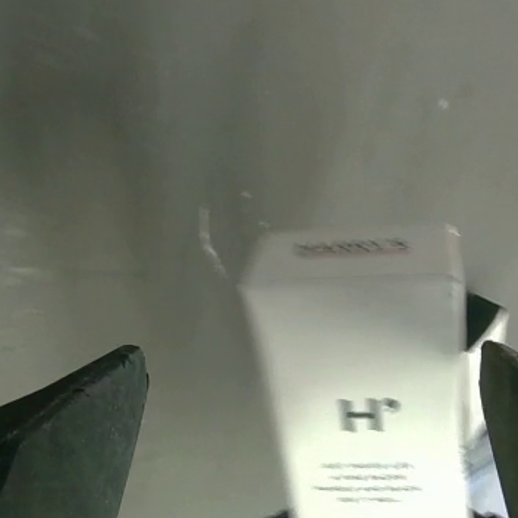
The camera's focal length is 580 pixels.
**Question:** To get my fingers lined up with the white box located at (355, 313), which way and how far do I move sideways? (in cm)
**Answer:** right: 1.1 cm

